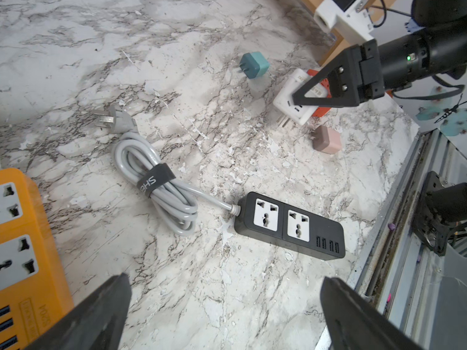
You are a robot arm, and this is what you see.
shallower of the orange power strip near x=21, y=298 and the plug near x=116, y=120	orange power strip
the pink charger span across (mm)	50
